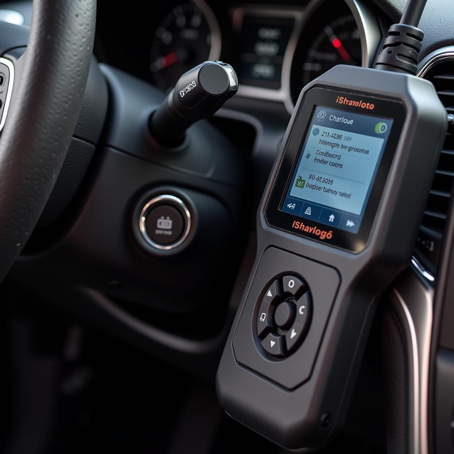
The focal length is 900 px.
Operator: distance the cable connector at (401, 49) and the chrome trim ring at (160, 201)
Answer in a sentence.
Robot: The actual distance between the cable connector at (401, 49) and the chrome trim ring at (160, 201) is close to 20.9 centimeters.
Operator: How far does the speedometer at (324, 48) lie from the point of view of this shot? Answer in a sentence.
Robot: From the viewpoint of this photo, the speedometer at (324, 48) is 72.7 centimeters away.
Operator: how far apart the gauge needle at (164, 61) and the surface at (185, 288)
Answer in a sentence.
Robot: Going straight from the gauge needle at (164, 61) to the surface at (185, 288) covers 24.7 centimeters.
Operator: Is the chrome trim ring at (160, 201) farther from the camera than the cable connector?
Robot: Yes
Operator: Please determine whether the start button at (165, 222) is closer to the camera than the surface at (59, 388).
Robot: Yes
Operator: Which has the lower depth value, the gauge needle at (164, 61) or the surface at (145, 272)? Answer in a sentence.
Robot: Looking at the gauge needle at (164, 61) and the surface at (145, 272), what sits nearer the lens is the surface at (145, 272).
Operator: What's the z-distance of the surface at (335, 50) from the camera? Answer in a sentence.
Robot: In camera coordinates, the surface at (335, 50) has a depth of 71.9 centimeters.
